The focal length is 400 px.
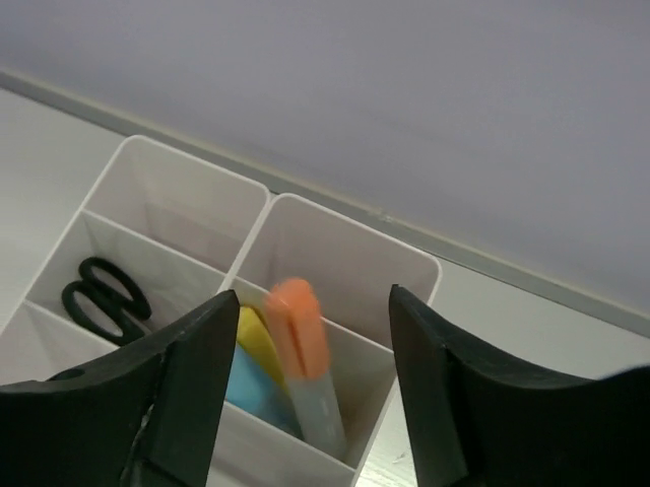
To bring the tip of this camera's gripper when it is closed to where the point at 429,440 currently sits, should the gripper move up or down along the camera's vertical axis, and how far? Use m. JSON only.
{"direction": "down", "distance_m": 0.028}

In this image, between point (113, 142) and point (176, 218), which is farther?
point (113, 142)

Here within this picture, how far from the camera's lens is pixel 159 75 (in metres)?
0.392

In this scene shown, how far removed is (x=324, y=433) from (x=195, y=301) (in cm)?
10.6

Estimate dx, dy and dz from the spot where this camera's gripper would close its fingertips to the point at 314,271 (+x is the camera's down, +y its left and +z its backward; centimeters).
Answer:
(-0.4, 0.2, -9.2)

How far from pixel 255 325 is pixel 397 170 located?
0.215 metres

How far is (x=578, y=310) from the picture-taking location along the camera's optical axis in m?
0.365

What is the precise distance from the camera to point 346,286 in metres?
0.237

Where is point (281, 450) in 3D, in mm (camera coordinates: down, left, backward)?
(98, 22, -190)

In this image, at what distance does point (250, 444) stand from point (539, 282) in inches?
12.04

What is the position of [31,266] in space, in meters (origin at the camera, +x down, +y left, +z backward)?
(0.016, 0.235, -0.316)

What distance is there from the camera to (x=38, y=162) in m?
0.387

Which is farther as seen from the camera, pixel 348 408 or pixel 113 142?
pixel 113 142

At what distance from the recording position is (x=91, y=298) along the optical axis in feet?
0.736

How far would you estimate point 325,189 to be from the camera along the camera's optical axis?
41.6 cm

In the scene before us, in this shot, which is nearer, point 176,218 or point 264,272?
point 264,272

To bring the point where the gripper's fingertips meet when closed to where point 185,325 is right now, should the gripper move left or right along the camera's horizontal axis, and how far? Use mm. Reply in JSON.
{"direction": "left", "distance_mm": 33}

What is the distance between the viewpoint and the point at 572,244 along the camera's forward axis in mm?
347

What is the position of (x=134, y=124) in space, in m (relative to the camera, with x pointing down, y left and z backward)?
(-0.137, 0.216, -0.447)

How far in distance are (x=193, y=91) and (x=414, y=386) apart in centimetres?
37.2

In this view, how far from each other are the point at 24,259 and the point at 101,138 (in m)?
0.161

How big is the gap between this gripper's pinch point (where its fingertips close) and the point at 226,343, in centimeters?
3.5

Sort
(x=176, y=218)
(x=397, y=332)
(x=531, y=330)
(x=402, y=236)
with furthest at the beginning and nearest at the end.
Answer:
1. (x=402, y=236)
2. (x=531, y=330)
3. (x=176, y=218)
4. (x=397, y=332)

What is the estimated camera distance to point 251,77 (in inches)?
13.94

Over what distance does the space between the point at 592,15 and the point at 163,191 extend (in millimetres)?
281

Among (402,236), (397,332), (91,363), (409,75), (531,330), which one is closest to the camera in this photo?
(91,363)

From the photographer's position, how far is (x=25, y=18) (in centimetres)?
40.7
